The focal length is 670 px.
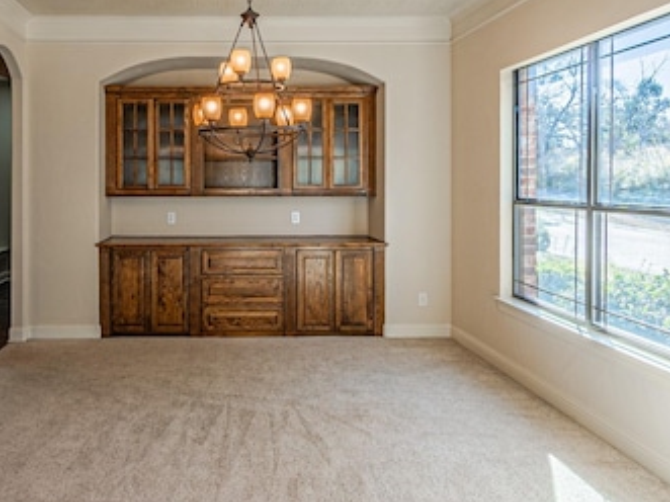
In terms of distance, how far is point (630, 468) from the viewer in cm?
368

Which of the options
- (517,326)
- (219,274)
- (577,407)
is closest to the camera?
(577,407)

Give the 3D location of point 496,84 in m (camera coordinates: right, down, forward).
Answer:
(1.19, -1.27, 5.19)

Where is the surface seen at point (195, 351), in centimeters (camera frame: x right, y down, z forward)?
(-117, 83, 551)

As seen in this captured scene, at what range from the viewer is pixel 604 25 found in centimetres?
381

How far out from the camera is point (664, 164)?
11.7ft

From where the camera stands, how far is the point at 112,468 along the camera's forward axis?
3.27 metres

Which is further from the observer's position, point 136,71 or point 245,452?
point 136,71

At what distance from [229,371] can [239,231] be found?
1921mm

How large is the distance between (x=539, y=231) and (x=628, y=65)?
1430mm

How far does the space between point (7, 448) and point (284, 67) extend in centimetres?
258

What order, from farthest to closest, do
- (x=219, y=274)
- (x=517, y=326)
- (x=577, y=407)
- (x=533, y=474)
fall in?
(x=219, y=274) → (x=517, y=326) → (x=577, y=407) → (x=533, y=474)

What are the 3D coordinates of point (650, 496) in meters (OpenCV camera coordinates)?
(1.36, 1.07, 3.37)

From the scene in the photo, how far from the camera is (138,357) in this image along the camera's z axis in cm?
527

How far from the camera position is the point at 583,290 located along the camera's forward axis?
4.40 meters

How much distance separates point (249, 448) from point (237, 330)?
2.48 m

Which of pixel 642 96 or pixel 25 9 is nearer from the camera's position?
pixel 642 96

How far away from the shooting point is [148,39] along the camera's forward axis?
559 centimetres

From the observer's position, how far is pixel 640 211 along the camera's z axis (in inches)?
148

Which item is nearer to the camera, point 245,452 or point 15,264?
point 245,452

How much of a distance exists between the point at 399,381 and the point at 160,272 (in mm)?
2309

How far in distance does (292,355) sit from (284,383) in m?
0.75

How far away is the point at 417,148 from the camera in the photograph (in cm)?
618
